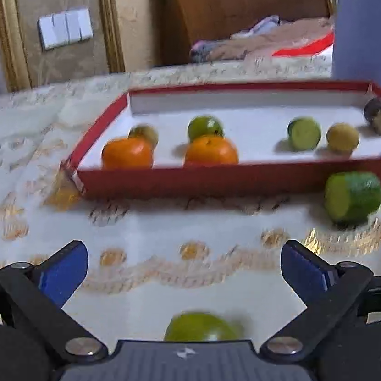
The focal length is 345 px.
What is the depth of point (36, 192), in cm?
28.9
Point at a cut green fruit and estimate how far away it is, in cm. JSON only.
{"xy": [304, 133], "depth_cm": 30.3}
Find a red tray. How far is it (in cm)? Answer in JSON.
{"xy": [261, 177], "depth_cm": 24.9}
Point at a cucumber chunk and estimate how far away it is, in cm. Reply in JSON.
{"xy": [353, 196], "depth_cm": 20.9}
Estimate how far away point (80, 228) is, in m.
0.244
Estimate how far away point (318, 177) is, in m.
0.245
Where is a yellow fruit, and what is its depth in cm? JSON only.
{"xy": [343, 138], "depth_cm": 29.0}
